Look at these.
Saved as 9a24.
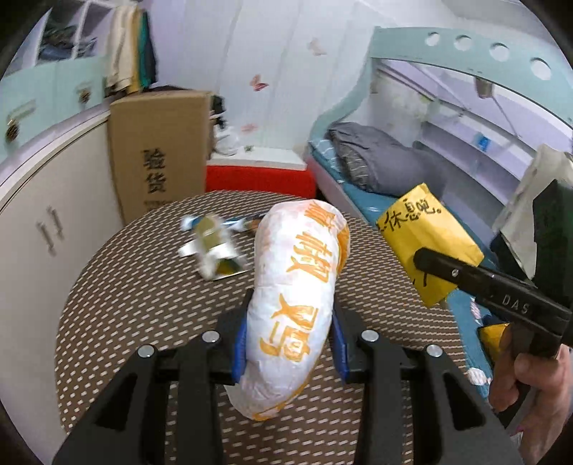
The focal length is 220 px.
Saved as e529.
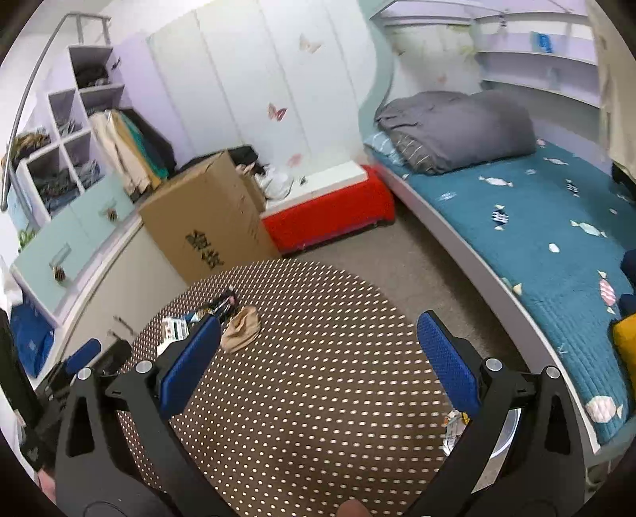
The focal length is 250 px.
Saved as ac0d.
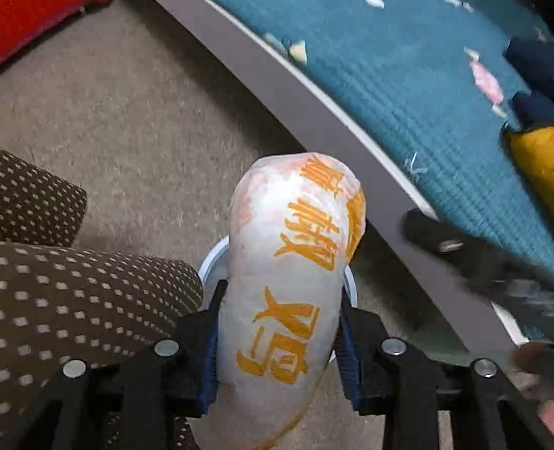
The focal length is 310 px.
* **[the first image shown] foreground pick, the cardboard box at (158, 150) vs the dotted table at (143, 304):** dotted table
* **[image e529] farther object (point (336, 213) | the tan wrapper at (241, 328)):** point (336, 213)
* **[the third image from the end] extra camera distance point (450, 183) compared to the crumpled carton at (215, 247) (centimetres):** 130.5
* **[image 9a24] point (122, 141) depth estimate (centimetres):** 65.8
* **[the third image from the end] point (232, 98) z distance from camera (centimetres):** 126.4
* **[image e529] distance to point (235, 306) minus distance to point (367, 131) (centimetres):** -112.2
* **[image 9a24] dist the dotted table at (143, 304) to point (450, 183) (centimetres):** 219.4
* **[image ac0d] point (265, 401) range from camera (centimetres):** 8.6
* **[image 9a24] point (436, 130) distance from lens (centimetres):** 158.4
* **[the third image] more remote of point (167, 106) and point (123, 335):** point (167, 106)
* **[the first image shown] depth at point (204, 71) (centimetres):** 106.4
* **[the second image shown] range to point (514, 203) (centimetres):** 72.1
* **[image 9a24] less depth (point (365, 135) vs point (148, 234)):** point (148, 234)
